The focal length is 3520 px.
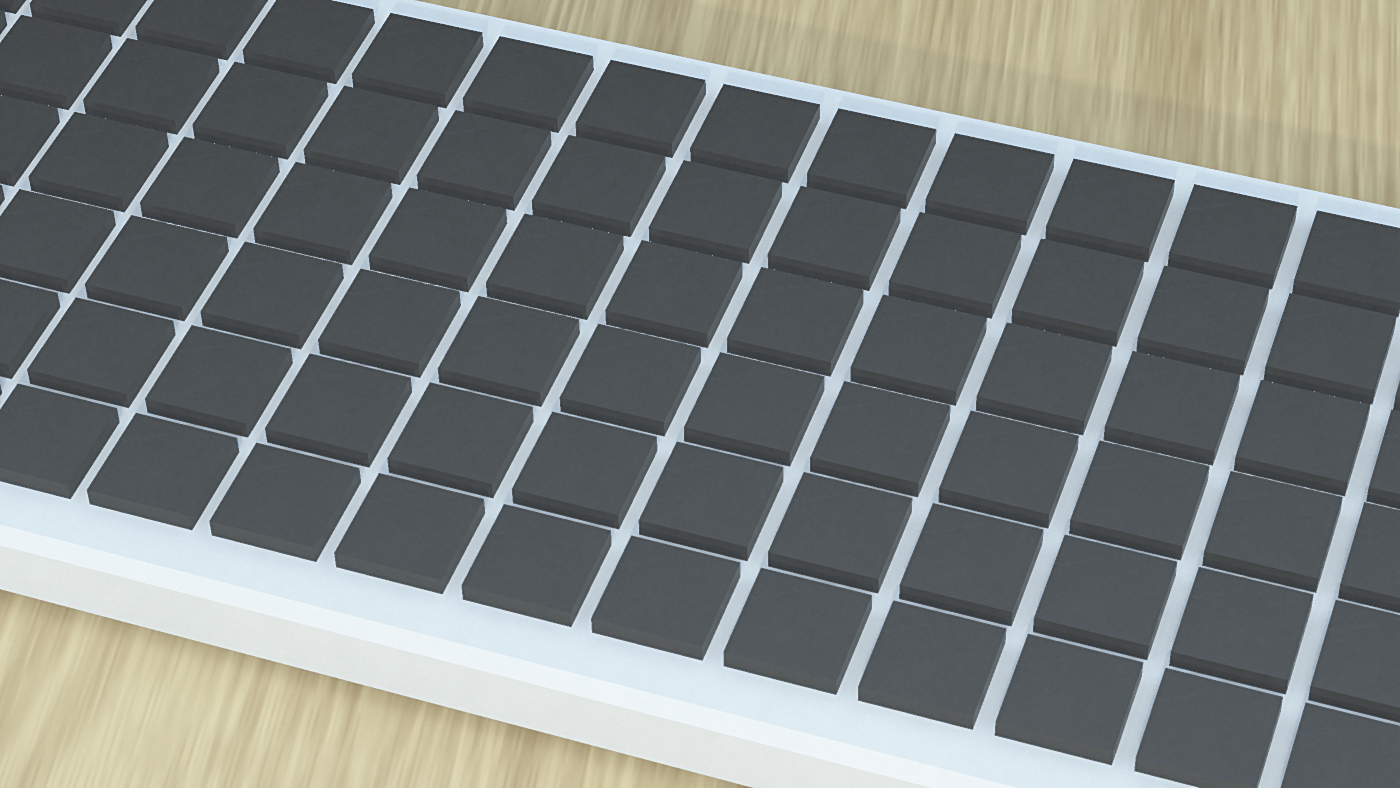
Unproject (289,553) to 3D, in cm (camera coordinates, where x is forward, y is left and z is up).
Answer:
(49.1, 5.7, -2.2)

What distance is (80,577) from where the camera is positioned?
0.495 m

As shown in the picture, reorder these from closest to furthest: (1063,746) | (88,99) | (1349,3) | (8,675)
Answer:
(1063,746) → (8,675) → (88,99) → (1349,3)

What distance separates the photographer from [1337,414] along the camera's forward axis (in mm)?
503

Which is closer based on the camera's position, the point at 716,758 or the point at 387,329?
the point at 716,758

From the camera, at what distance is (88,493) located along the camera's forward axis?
19.57 inches

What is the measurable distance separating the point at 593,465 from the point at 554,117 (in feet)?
0.247

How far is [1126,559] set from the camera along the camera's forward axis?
19.05 inches

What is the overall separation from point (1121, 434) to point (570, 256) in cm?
8.8

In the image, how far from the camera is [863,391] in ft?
1.665

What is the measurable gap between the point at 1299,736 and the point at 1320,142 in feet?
0.456

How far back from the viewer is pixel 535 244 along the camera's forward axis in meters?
0.530

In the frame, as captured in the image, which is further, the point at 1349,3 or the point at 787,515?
the point at 1349,3

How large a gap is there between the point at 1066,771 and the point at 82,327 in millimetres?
162

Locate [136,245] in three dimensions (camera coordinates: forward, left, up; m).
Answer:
(0.532, 0.085, 0.022)

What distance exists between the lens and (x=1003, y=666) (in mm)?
475

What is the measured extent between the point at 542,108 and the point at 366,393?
6.7cm

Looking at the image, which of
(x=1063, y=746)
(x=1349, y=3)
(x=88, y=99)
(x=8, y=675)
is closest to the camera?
(x=1063, y=746)

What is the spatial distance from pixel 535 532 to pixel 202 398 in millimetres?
56

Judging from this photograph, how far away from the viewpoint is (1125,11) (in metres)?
0.593

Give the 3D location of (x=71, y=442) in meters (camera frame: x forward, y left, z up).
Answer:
(0.503, 0.090, -0.007)

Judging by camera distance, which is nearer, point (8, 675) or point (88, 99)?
point (8, 675)

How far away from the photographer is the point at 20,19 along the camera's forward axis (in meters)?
0.570
